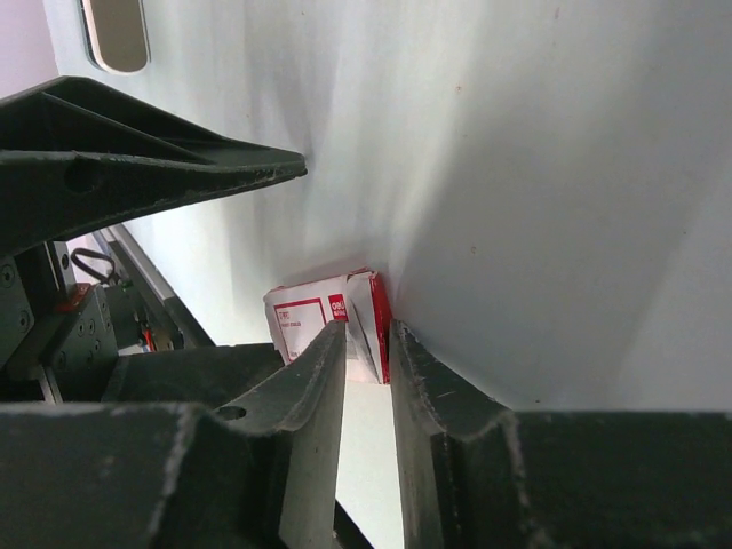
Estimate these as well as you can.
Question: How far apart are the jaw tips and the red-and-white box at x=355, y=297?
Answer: around 11 millimetres

